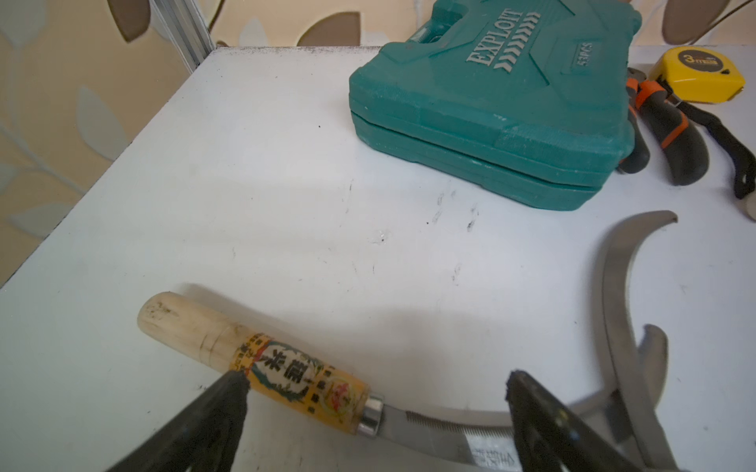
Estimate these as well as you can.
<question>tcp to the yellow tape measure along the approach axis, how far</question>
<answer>221 mm</answer>
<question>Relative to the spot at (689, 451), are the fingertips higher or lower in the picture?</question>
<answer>higher</answer>
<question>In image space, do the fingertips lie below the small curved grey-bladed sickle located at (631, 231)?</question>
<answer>yes</answer>
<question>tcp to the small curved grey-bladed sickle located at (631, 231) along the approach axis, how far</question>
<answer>98 mm</answer>
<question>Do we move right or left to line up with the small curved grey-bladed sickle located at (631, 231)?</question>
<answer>right</answer>
